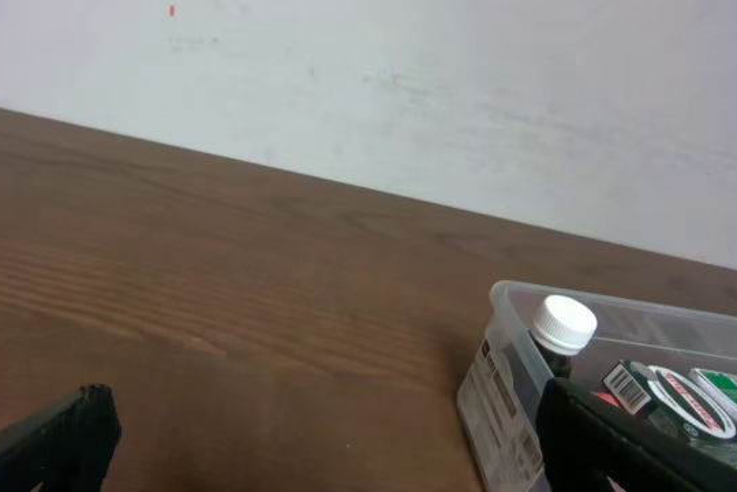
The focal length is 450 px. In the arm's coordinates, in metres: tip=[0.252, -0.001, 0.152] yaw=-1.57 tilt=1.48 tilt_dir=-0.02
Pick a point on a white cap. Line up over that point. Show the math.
White cap: pixel (564, 323)
Going straight down, the gripper lands: below the image
Gap right in the image ~ 0.152 m
Gap up in the image ~ 0.120 m
Image right, in the arm's axes = (cos(yaw), sin(yaw)) = (cos(-1.57), sin(-1.57)) = (0.001, -1.000)
Image up, in the arm's axes = (-sin(yaw), cos(yaw)) = (1.000, 0.001)
Move = gap right * image right + gap up * image up = 0.152 * (0.001, -1.000) + 0.120 * (1.000, 0.001) = (0.120, -0.152) m
Goal = tip + move = (0.252, -0.001) + (0.120, -0.152) = (0.372, -0.153) m
Length of the move = sqrt(0.120**2 + (-0.152)**2) = 0.194 m
Lined up before the move (within 0.02 m)? 0.194 >= 0.02, so no
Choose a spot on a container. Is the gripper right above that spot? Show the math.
Container: pixel (678, 339)
Going straight down, the gripper lands: below the image
Gap right in the image ~ 0.291 m
Gap up in the image ~ 0.174 m
Image right, in the arm's axes = (cos(yaw), sin(yaw)) = (cos(-1.57), sin(-1.57)) = (0.001, -1.000)
Image up, in the arm's axes = (-sin(yaw), cos(yaw)) = (1.000, 0.001)
Move = gap right * image right + gap up * image up = 0.291 * (0.001, -1.000) + 0.174 * (1.000, 0.001) = (0.174, -0.291) m
Goal = tip + move = (0.252, -0.001) + (0.174, -0.291) = (0.426, -0.292) m
Length of the move = sqrt(0.174**2 + (-0.291)**2) = 0.339 m
Lined up (within 0.02 m)? 0.339 >= 0.02, so no
